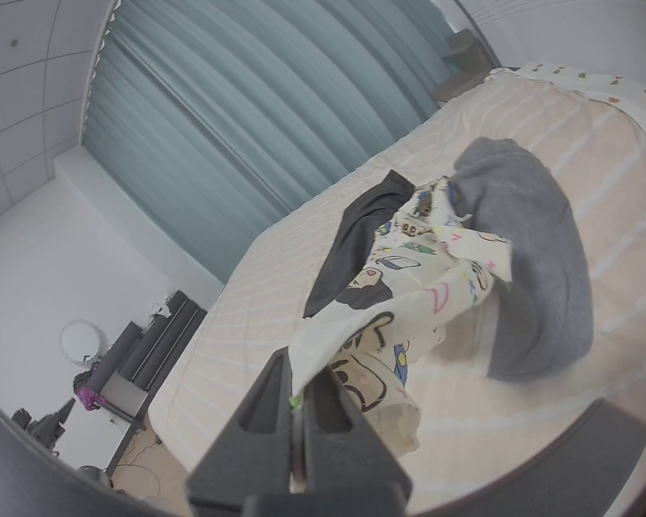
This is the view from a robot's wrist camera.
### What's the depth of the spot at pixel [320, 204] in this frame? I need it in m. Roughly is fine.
1.2 m.

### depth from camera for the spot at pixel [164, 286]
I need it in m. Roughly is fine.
2.3 m.

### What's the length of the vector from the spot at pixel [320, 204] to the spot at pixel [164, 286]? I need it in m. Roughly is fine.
2.4 m.

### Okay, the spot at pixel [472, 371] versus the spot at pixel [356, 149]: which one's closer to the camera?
The spot at pixel [472, 371].

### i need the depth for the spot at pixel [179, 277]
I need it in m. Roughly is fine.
2.4 m.

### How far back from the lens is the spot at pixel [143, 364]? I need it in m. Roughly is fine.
1.7 m.

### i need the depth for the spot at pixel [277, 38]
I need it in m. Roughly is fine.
0.9 m.

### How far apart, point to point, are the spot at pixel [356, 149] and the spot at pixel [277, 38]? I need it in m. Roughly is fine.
0.9 m.

